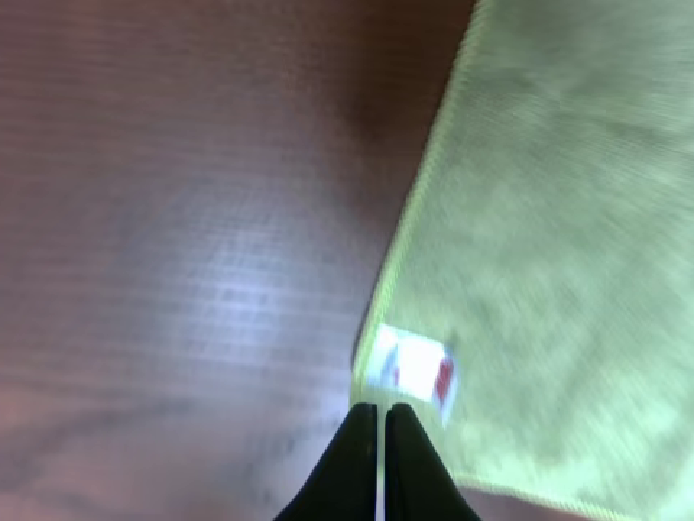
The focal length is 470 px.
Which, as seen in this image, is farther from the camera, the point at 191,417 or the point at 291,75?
the point at 191,417

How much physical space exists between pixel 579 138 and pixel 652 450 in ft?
0.450

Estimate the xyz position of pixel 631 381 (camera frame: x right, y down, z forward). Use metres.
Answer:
(0.114, 0.048, 0.179)

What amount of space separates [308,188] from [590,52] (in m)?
0.102

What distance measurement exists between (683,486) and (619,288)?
0.103 m

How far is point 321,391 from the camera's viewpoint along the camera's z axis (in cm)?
18.4

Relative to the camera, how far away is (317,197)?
0.162 m

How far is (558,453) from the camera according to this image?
0.190 m

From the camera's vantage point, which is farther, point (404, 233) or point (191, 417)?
point (191, 417)

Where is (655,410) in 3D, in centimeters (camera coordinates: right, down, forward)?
(12.7, 6.2, 18.3)

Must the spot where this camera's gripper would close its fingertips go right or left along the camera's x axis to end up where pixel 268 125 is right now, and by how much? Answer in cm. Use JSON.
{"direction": "left", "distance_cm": 3.1}

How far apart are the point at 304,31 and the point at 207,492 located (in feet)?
0.596

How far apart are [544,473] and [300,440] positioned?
0.342 feet

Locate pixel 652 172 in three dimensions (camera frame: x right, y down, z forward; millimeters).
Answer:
(106, -30, 156)

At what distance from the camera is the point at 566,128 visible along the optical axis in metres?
0.152

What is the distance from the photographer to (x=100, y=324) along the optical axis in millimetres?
178

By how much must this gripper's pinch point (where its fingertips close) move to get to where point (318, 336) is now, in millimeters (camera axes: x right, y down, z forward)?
(-16, -6, 82)

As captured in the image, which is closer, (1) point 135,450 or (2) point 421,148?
(2) point 421,148

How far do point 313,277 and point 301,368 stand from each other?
3.7 centimetres

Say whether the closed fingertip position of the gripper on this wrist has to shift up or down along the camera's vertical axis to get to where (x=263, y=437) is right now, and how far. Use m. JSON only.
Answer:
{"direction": "down", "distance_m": 0.037}

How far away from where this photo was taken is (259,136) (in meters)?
0.157

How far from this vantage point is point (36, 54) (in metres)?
0.152

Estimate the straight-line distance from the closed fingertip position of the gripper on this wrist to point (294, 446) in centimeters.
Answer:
10.8

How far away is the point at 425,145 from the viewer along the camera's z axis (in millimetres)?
156

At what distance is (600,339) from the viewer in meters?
0.174
